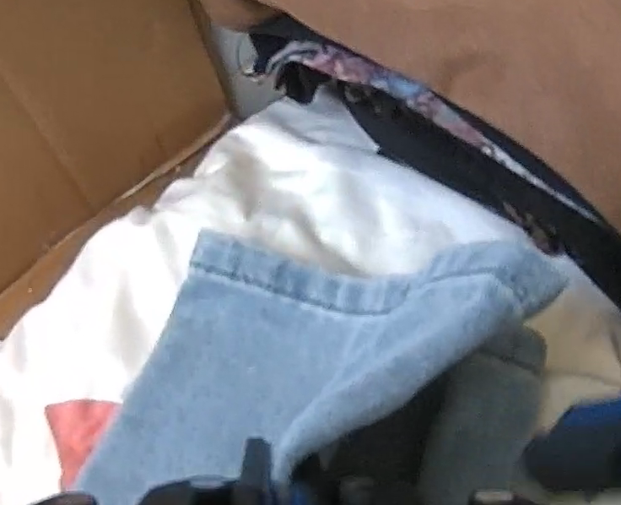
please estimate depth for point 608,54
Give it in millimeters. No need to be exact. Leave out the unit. 206
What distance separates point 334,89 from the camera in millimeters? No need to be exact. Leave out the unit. 334
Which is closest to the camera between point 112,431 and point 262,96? point 112,431
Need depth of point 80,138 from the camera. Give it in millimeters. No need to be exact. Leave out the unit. 328
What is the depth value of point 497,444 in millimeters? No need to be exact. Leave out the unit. 212
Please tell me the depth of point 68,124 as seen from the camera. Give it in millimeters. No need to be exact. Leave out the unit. 318
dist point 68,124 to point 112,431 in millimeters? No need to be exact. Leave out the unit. 167
